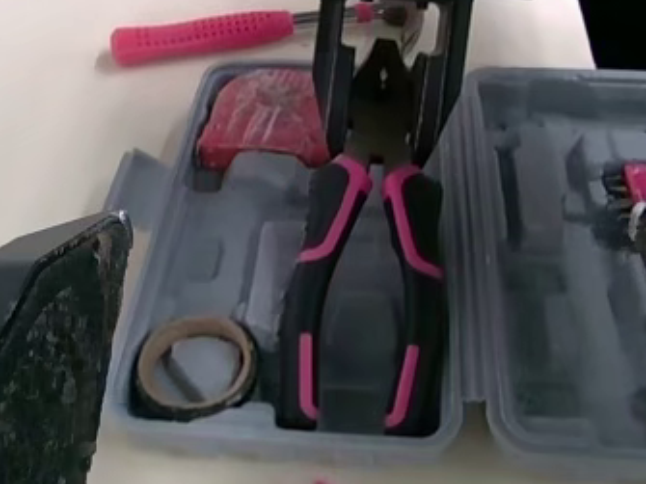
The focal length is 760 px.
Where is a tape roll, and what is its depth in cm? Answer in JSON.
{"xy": [161, 405], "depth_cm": 24.8}
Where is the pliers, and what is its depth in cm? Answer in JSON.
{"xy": [382, 87], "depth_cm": 30.8}
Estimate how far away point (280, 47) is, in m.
0.412
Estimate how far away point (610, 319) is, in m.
0.264
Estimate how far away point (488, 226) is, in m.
0.296
